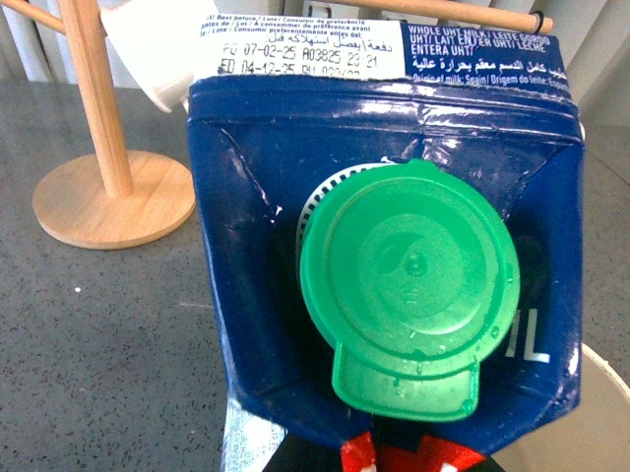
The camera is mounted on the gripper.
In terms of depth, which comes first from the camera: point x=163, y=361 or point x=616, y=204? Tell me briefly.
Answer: Point x=163, y=361 is closest.
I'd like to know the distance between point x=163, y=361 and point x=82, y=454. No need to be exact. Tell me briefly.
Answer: About 0.06 meters, straight-line.
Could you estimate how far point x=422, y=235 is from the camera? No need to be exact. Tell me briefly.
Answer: Estimated at 0.06 meters.
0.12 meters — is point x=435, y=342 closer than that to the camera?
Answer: Yes
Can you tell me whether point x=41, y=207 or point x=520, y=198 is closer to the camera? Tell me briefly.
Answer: Point x=520, y=198, I think.
